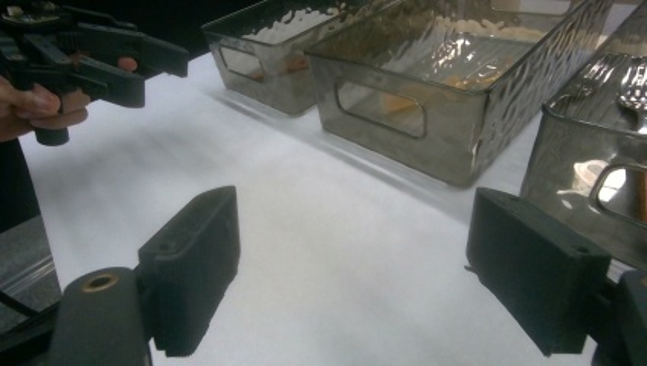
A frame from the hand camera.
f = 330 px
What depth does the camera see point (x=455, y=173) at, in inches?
About 8.9 inches from the camera.
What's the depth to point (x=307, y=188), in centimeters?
26.3 centimeters from the camera.
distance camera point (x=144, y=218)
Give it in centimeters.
Roughly 26.8 centimeters.
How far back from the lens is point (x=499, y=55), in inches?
Approximately 14.4 inches.
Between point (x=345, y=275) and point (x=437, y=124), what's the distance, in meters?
It comes to 0.111 meters.
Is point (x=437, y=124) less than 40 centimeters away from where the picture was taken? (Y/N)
Y.
